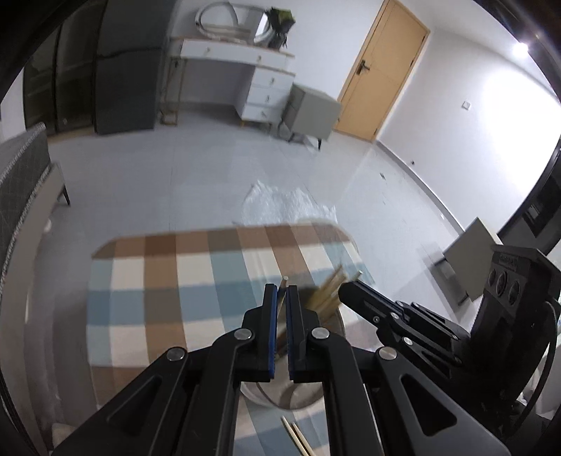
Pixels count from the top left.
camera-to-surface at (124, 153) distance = 101 cm
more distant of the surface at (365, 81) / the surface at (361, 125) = the surface at (361, 125)
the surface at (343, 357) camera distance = 6 cm
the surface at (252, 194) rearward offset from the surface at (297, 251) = 62 cm
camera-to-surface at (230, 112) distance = 180 cm
